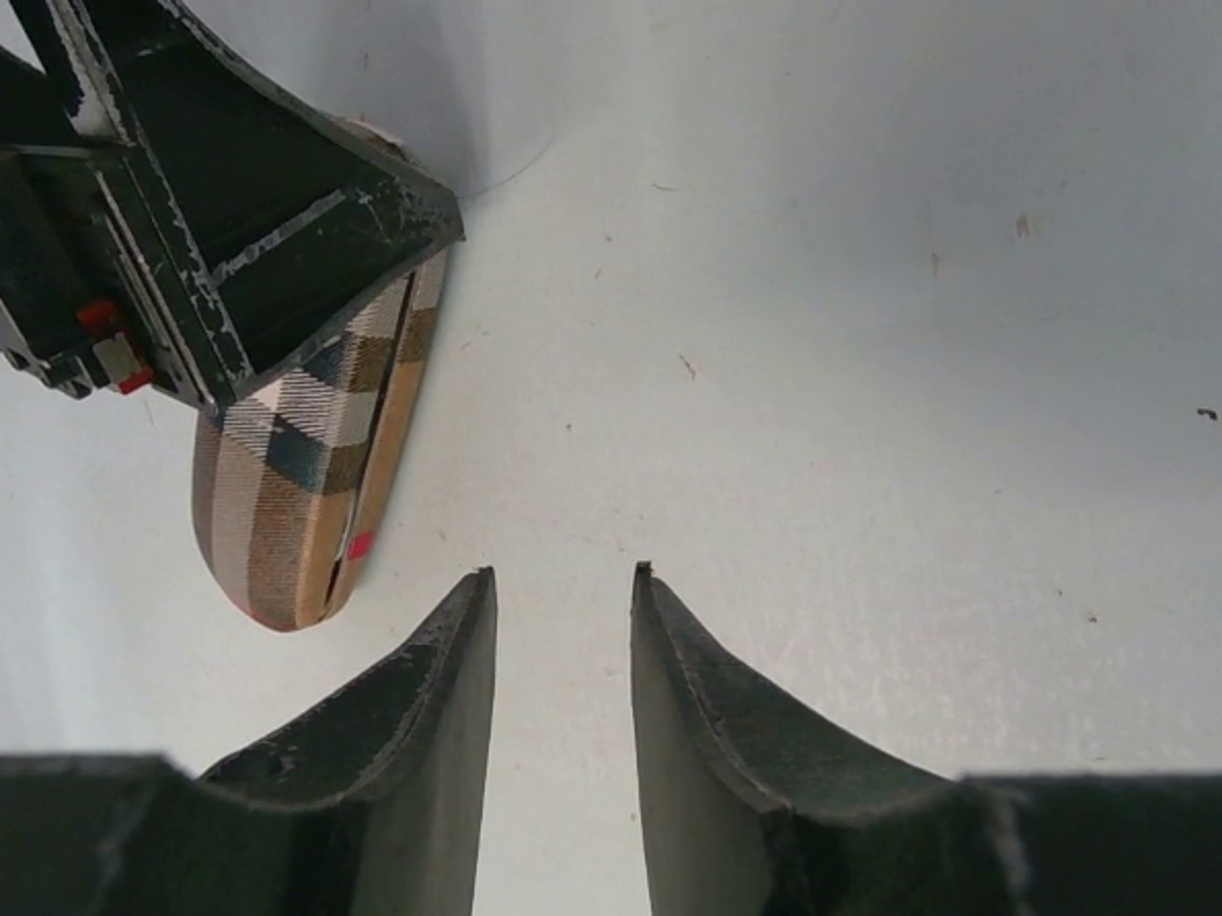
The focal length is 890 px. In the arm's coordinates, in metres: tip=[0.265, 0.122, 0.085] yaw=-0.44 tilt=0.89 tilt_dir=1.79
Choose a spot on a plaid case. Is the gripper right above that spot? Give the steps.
Plaid case: pixel (298, 446)
Where the gripper would land: (756, 507)
Gap right in the image: about -0.119 m
Gap up in the image: about 0.007 m
Image right, in the arm's axes = (cos(yaw), sin(yaw)) = (cos(-0.44), sin(-0.44)) = (0.905, -0.426)
Image up, in the arm's axes = (-sin(yaw), cos(yaw)) = (0.426, 0.905)
Move = gap right * image right + gap up * image up = -0.119 * (0.905, -0.426) + 0.007 * (0.426, 0.905) = (-0.105, 0.057) m
Target = tip + move = (0.265, 0.122) + (-0.105, 0.057) = (0.160, 0.179) m
Distance to move = sqrt((-0.105)^2 + 0.057^2) = 0.119 m
Lined up (within 0.02 m)? 0.119 >= 0.02, so no
